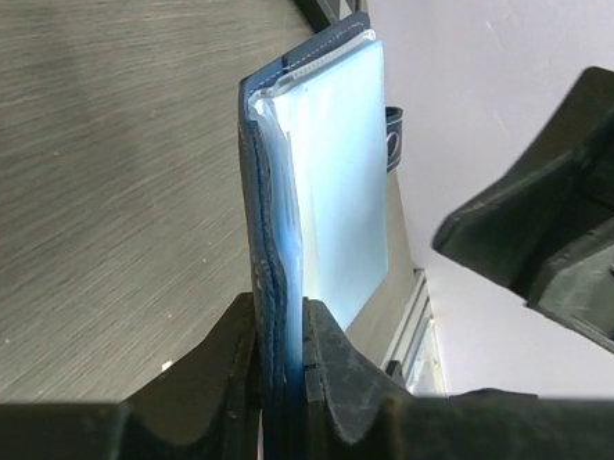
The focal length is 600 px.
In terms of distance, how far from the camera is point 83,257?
0.252m

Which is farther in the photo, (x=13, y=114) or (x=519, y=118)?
(x=519, y=118)

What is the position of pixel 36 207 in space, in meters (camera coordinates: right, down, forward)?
(-0.107, -0.009, 0.231)

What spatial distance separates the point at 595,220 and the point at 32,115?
230 millimetres

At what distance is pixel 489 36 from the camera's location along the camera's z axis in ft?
2.275

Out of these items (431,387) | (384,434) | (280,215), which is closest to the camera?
(384,434)

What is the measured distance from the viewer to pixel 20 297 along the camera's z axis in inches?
8.68

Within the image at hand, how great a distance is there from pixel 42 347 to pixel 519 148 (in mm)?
631

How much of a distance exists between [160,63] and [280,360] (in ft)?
0.816

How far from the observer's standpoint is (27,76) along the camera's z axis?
9.14 inches

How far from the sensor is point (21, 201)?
0.739 ft

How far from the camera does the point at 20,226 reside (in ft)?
0.732

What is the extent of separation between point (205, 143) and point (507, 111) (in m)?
0.481

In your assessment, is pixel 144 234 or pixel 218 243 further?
pixel 218 243

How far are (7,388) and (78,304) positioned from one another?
0.151 ft

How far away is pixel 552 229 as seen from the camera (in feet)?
0.813

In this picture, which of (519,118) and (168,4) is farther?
(519,118)

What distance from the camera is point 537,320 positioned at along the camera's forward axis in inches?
32.18

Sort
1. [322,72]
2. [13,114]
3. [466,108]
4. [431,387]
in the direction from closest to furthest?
[322,72] → [13,114] → [466,108] → [431,387]

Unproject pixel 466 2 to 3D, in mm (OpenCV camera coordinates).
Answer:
(182, -261, 688)

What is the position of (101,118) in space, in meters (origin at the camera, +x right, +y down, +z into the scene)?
(-0.094, -0.051, 0.270)

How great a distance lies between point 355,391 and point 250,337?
32mm

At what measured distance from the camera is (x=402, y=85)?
0.741 metres
